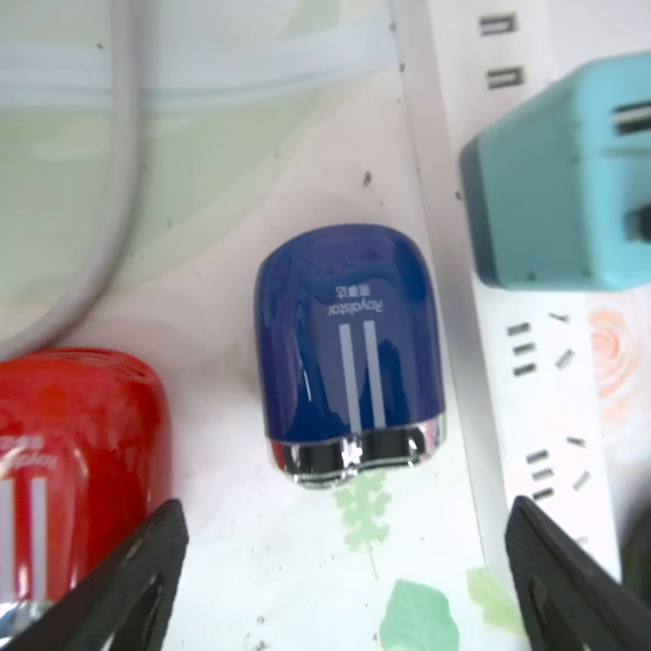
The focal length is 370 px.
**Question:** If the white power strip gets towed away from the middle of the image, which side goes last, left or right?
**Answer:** Left.

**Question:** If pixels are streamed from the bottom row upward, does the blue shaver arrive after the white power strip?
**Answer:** No.

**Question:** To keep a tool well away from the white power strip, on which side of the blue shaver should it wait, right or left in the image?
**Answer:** Left.

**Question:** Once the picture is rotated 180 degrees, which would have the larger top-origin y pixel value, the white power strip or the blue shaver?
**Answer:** The white power strip.

